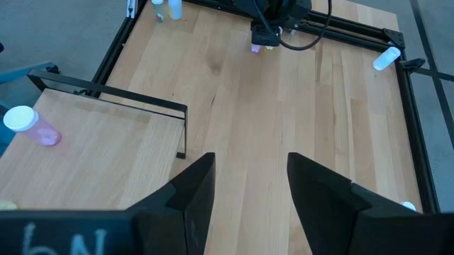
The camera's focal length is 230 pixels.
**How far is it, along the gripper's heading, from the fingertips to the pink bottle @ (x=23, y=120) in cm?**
Estimated 12.0cm.

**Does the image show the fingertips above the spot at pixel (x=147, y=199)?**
Yes.

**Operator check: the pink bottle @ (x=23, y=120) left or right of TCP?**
Left, as far as I can tell.

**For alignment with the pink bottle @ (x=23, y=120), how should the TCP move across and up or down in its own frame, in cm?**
Move the gripper 21.8cm left and 2.0cm down.

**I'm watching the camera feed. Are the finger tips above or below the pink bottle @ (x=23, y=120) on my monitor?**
The finger tips appear below the pink bottle @ (x=23, y=120) in the frame.

